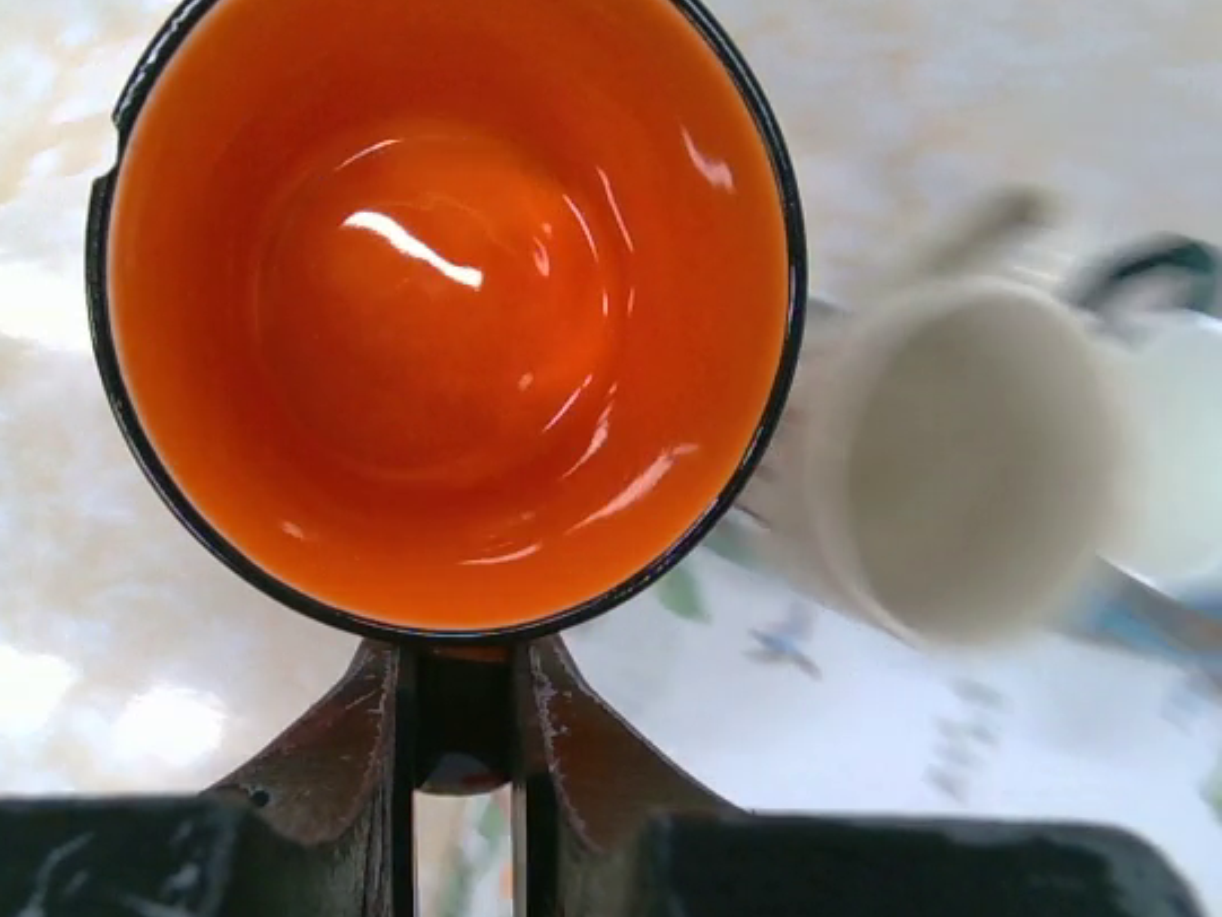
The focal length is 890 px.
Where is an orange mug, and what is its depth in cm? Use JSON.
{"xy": [446, 236], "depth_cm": 14.2}
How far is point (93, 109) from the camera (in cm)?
28.6
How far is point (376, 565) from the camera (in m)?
0.126
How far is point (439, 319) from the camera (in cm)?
14.4
